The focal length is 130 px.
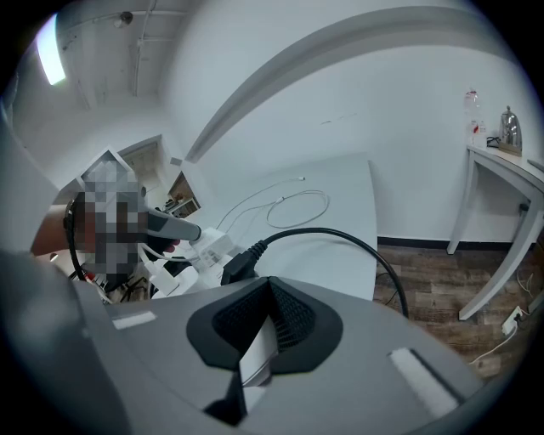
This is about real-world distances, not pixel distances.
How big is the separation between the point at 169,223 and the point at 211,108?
1431 millimetres

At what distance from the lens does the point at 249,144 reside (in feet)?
3.870

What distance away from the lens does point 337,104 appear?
585 millimetres

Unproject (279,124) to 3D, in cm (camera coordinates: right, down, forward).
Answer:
(5.3, -72.0, 89.1)

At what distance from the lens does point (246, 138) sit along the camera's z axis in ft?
3.774

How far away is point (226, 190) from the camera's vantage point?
1947 millimetres

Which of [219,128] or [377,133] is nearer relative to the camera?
[377,133]

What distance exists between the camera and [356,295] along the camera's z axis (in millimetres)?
98

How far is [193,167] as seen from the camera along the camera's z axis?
214.3 centimetres

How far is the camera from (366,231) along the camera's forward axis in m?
0.157

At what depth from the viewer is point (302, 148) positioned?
89.8 cm

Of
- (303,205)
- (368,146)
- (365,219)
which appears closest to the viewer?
(365,219)

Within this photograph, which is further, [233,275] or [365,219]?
[365,219]

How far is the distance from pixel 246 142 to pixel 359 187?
4.019 ft

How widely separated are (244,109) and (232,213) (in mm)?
1101

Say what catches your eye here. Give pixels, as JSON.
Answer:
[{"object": "white slab", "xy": [256, 358]}]

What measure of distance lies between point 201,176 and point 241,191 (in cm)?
199.3

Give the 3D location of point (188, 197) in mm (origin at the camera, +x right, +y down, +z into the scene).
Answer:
(-2600, -547, 3527)
